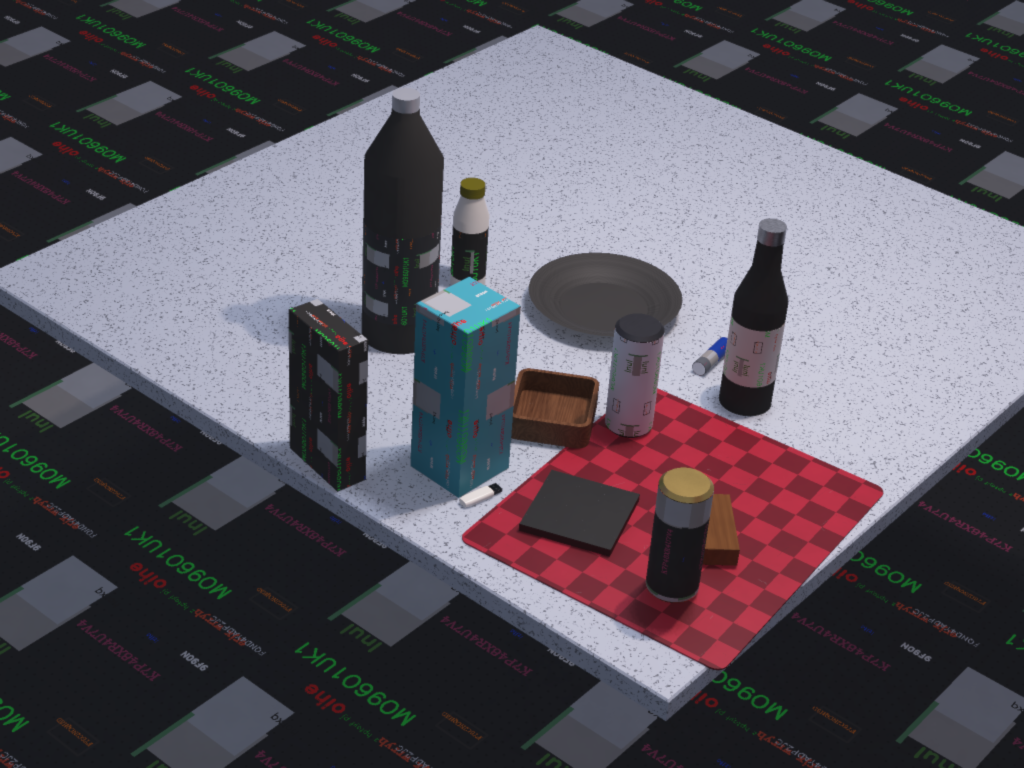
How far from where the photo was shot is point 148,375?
2.142 meters

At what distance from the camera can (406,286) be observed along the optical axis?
2.152 meters

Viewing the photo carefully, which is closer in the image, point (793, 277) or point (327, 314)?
point (327, 314)

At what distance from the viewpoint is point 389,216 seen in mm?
2101

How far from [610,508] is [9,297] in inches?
31.05

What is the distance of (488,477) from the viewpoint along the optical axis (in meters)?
2.021

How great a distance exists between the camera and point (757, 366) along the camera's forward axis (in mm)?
2107

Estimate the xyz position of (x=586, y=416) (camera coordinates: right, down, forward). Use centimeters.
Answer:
(8.3, 3.6, 211.9)

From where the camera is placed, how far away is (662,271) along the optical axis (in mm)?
2344

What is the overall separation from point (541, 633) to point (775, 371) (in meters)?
0.458

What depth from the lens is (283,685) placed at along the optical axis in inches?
110.85

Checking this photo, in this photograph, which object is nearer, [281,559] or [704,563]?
[704,563]

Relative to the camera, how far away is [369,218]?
83.53 inches

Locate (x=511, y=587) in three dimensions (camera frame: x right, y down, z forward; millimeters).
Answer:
(0, 201, 1888)

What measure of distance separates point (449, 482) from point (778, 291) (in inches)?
16.26

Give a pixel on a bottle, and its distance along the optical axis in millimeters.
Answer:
[756,327], 2078 millimeters

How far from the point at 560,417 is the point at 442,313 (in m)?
0.268

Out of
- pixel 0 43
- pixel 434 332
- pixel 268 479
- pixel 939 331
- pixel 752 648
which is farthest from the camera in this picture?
pixel 0 43
